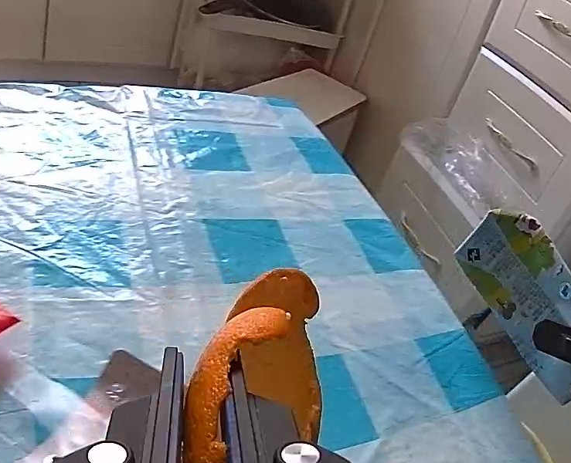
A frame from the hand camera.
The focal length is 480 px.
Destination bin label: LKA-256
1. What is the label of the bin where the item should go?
LKA-256
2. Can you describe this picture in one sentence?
A dark gripper holds a curved orange-brown item over a table with a shiny blue and white checked cover, with pale drawers and a patterned carton off to the right.
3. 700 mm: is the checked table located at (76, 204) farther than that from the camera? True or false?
False
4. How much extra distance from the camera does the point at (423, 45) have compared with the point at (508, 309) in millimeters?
681 mm
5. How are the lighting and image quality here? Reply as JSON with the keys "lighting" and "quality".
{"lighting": "bright, with glare on the shiny table cover", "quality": "somewhat soft, but the main things are clear"}
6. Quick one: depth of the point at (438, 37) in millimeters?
909 mm
